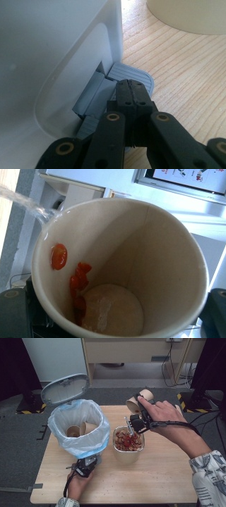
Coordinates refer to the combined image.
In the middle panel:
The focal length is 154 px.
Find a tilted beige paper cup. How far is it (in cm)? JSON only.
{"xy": [119, 267], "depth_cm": 16.2}
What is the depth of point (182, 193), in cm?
132.0
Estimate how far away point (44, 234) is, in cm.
8.1
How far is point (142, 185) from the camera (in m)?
1.343
